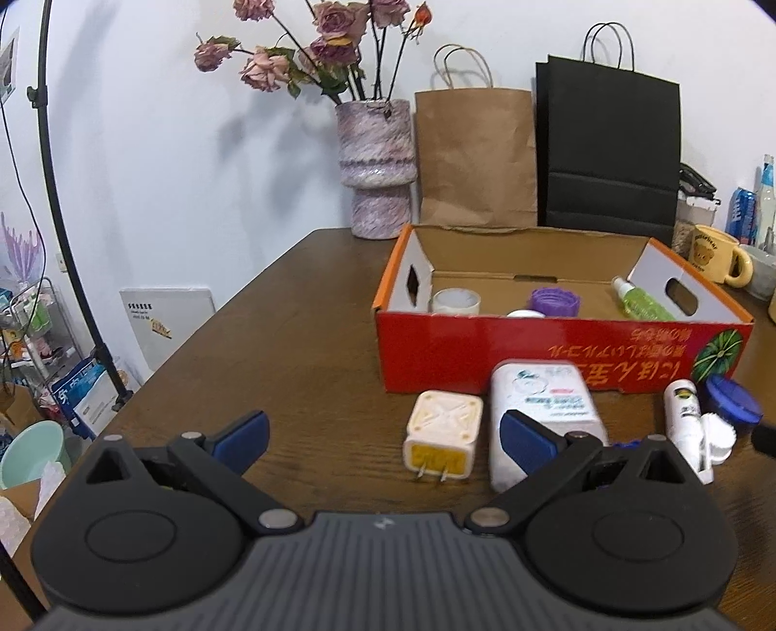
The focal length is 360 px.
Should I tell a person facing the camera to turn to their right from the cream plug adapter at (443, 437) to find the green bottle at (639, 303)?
no
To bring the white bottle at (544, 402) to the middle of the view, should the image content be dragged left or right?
left
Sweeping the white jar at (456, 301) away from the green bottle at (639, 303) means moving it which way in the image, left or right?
left
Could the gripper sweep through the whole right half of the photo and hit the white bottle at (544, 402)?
yes
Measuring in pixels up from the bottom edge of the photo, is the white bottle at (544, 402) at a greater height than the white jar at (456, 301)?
no
